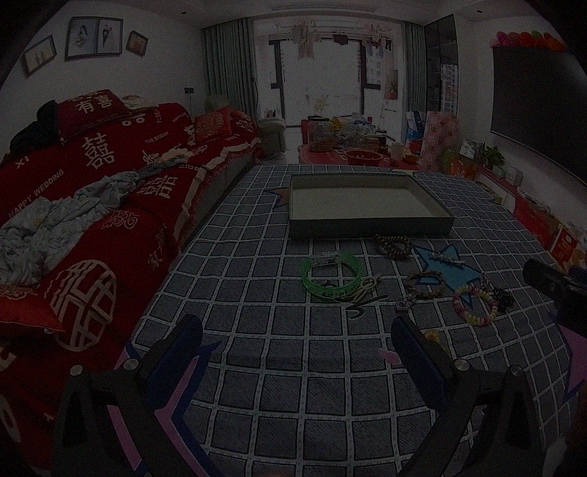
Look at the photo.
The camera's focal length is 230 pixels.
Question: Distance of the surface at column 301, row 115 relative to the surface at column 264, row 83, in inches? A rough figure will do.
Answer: 48

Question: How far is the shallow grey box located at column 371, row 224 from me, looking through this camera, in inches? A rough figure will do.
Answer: 13

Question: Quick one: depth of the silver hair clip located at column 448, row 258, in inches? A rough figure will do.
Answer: 11

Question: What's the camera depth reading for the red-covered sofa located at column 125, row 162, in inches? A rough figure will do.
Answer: 43

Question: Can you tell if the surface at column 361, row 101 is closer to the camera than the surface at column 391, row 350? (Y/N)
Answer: N.

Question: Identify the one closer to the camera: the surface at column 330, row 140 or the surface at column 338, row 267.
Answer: surface at column 338, row 267

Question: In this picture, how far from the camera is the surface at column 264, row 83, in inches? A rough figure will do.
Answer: 127

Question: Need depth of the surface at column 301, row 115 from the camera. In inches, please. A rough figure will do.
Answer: 166

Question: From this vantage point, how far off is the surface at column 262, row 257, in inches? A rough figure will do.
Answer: 13

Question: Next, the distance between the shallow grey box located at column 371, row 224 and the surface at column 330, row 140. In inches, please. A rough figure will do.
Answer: 44

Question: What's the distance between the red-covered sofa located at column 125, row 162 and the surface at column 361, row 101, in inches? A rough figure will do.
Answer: 181

